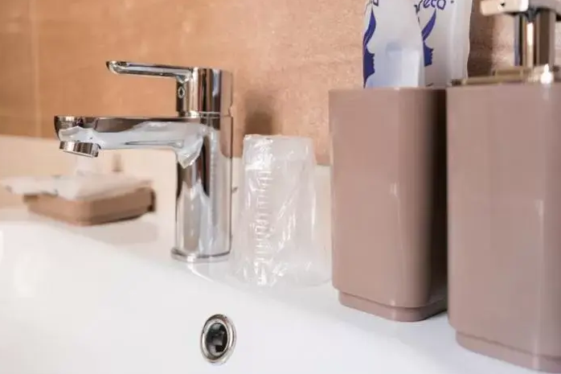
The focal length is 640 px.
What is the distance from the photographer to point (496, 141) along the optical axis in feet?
1.17

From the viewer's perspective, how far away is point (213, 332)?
1.74ft

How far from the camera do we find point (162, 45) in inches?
31.8

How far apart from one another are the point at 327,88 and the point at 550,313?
1.06 ft

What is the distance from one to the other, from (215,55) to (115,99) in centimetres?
22

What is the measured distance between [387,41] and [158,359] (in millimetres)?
335

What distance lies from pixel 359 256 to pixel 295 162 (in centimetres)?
13

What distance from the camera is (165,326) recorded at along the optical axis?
0.57 m

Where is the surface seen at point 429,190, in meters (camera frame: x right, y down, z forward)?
(0.10, 0.00, 0.42)

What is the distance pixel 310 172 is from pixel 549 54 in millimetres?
231

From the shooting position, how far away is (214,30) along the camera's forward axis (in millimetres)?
731

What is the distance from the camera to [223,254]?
0.63m

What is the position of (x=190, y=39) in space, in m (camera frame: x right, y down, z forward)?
(-0.11, -0.18, 0.77)

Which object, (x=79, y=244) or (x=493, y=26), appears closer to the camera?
(x=493, y=26)

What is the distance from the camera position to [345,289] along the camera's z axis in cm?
46

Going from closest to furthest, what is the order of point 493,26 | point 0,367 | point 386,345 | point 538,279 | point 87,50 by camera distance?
point 538,279 → point 386,345 → point 493,26 → point 0,367 → point 87,50

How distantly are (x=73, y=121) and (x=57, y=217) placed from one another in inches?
11.9

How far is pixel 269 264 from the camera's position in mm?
544

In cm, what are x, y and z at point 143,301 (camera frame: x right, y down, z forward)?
(-13, 11, 60)

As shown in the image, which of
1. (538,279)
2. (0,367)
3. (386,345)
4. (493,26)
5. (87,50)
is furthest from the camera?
(87,50)

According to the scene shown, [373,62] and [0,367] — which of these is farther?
[0,367]

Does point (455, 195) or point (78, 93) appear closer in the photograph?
point (455, 195)

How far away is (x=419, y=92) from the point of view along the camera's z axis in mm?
406
